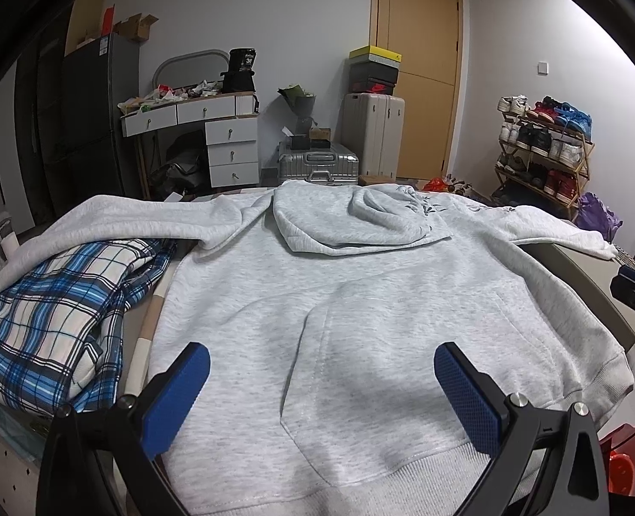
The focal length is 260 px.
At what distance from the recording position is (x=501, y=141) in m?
1.297

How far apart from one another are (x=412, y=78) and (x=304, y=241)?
2.201m

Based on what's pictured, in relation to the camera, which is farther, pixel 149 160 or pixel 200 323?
pixel 149 160

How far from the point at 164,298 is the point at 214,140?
1521 millimetres

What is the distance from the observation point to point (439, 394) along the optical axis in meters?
0.172

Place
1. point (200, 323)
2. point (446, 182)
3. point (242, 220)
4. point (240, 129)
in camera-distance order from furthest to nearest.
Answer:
point (446, 182)
point (240, 129)
point (242, 220)
point (200, 323)

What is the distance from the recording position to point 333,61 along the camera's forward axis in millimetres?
1638

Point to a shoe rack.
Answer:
(540, 150)

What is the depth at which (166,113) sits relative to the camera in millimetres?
1275

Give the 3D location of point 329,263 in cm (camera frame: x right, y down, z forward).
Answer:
(1.6, 0.8, 36.2)

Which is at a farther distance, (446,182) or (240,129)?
(446,182)

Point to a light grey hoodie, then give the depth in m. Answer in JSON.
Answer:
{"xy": [322, 304], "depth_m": 0.250}

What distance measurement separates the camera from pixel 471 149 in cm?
196.2

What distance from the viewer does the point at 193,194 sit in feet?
5.458

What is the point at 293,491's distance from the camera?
111 mm

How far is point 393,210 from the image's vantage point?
44.4 cm

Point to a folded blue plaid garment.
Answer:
[60,317]

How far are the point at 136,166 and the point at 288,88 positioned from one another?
1.246 m

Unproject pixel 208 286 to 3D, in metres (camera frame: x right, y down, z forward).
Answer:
(-0.131, 0.033, 0.298)

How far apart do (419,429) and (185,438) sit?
163 mm
